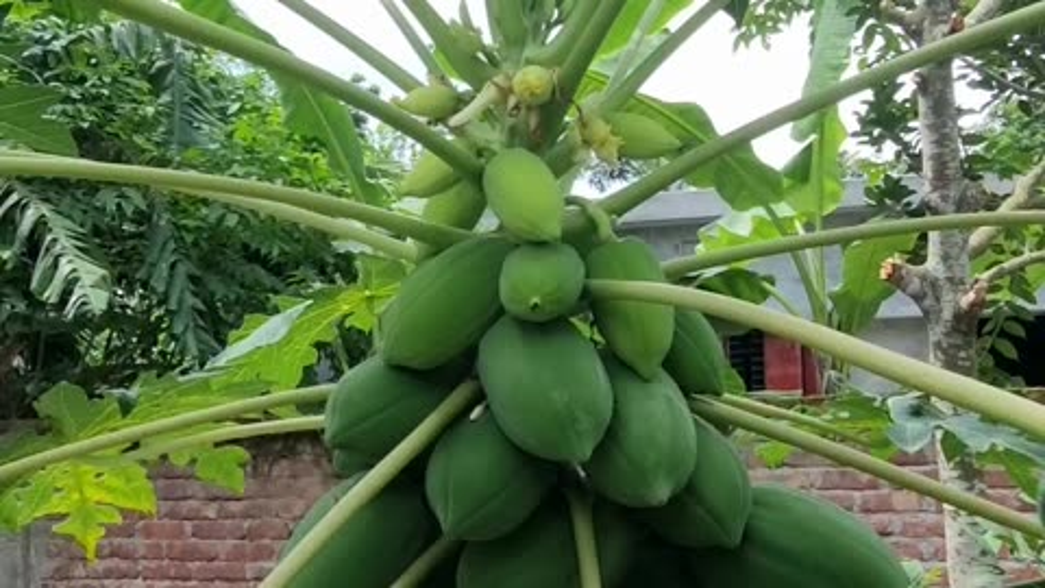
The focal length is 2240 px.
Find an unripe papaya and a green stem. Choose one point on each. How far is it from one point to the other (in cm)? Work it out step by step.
Unripe papaya: at (643, 441), depth: about 238.1 cm
Green stem: at (321, 223), depth: about 276.8 cm
Gap across the image: about 45.0 cm
Depth gap = 276.8 - 238.1 = 38.7 cm
Total distance = sqrt(gap across the image^2 + depth gap^2) = sqrt(45.0^2 + 38.7^2) = 59.4 cm
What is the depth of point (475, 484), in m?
2.374
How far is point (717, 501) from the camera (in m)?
2.413
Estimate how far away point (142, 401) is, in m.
3.109
